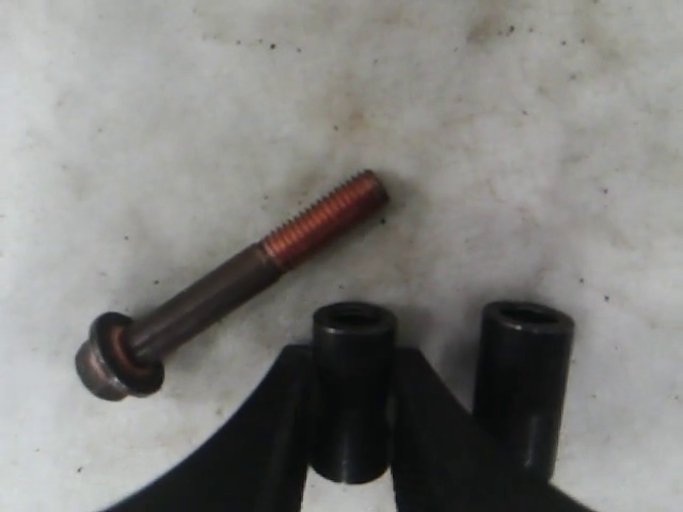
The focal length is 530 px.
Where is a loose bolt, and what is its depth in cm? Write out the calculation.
Pixel: (231, 283)
Endpoints: (81, 380), (337, 238)
Apparent size = √((337 - 81)² + (380 - 238)²) = 293 px
Real size ≈ 6.0 cm
Depth = focal length × real size / apparent size = 530 × 6.0 / 293 = 10.9 cm
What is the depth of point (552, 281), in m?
0.113
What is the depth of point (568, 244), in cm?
11.1
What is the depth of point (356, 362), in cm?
10.3
